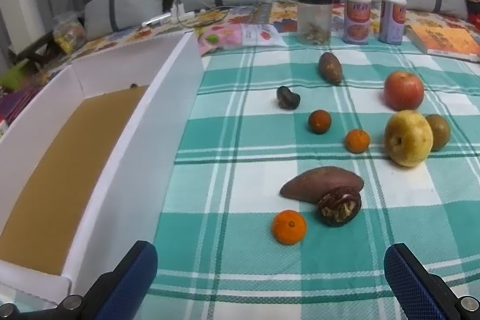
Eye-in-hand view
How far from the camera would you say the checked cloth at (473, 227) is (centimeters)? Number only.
24.6

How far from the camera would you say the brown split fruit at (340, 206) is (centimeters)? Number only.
25.3

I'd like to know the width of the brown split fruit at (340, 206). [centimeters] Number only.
4.4

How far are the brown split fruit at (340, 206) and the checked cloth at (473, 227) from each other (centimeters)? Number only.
17.1

